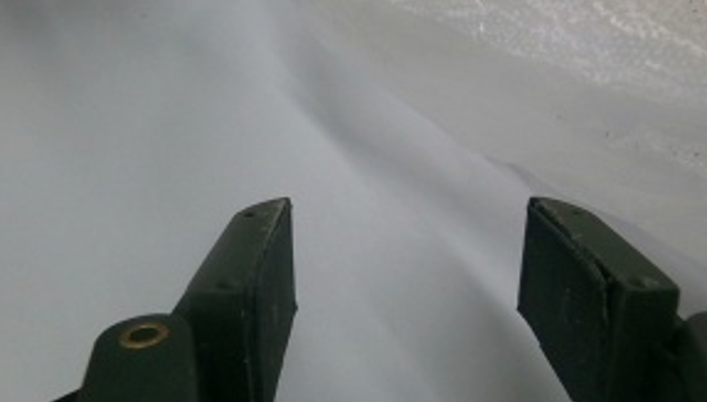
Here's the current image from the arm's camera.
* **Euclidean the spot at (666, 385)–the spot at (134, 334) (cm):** 6.7
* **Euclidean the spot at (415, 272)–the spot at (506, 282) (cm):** 2.3
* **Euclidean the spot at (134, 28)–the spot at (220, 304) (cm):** 19.7
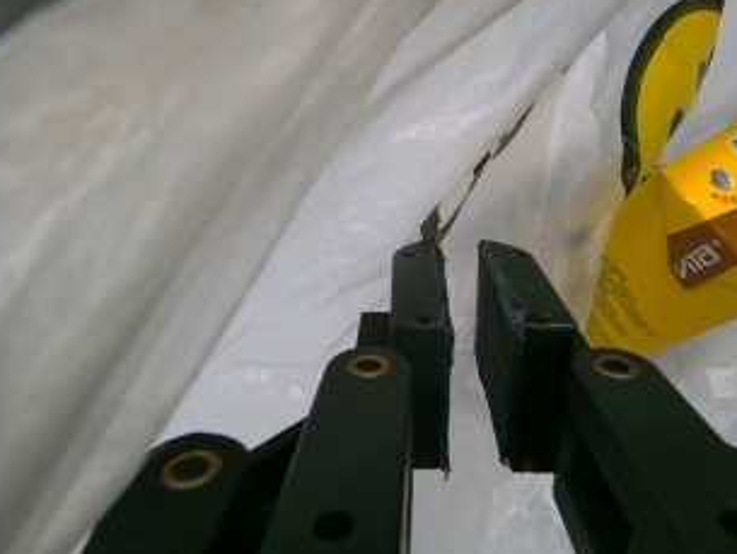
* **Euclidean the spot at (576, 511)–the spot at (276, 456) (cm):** 4.0
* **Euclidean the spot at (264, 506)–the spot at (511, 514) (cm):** 15.3
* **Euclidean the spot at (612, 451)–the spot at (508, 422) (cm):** 2.3
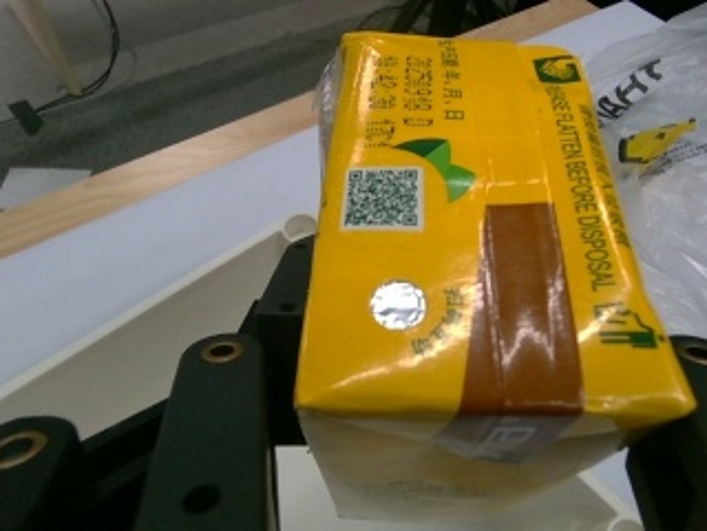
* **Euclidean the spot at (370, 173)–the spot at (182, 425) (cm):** 4.5
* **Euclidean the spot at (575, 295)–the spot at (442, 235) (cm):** 2.1
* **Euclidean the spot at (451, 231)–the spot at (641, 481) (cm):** 4.7
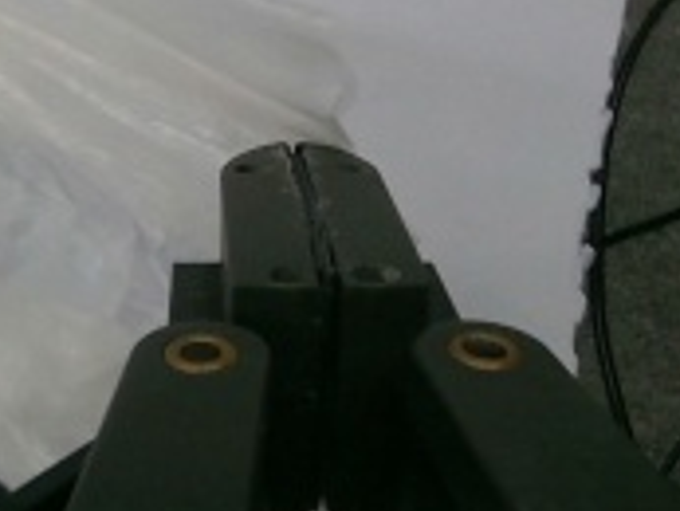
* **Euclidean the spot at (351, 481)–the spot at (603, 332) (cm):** 84.8
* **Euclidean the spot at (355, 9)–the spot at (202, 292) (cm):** 7.3
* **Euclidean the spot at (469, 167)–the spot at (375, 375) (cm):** 6.5
